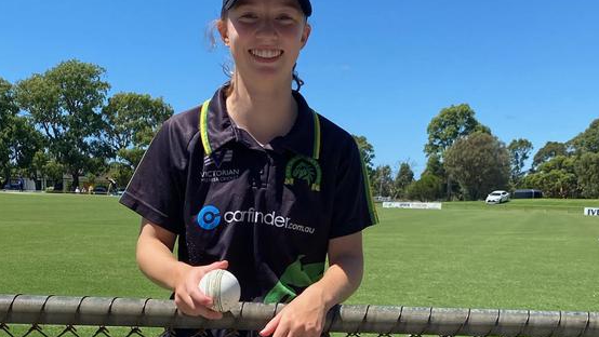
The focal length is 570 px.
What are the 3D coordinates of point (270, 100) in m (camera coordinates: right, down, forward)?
(-0.09, -0.21, 1.76)

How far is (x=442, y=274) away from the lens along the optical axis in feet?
26.2

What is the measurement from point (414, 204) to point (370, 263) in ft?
134

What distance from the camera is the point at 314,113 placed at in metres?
1.83

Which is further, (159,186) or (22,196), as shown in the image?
(22,196)

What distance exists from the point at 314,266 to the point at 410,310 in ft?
1.06

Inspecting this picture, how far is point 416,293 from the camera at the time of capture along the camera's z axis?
21.7 ft

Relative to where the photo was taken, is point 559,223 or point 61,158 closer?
point 559,223

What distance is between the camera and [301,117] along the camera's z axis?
179cm

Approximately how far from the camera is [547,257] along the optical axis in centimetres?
1038

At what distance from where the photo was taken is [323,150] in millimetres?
1752

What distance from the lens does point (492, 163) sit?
77.5 meters

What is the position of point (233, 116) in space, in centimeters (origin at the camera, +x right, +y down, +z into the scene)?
(-21, -16, 178)

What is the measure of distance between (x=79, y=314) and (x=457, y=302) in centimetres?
516

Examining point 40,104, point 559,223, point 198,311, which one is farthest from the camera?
point 40,104

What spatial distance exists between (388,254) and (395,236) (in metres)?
4.22

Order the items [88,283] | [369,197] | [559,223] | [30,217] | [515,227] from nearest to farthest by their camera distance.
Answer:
[369,197]
[88,283]
[30,217]
[515,227]
[559,223]

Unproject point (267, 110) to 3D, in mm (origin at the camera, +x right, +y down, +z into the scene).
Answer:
(-98, -178, 1763)

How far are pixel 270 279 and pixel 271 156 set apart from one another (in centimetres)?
36

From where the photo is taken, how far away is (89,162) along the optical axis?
222 ft

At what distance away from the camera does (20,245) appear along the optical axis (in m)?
8.67

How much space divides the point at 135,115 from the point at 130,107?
1155 mm
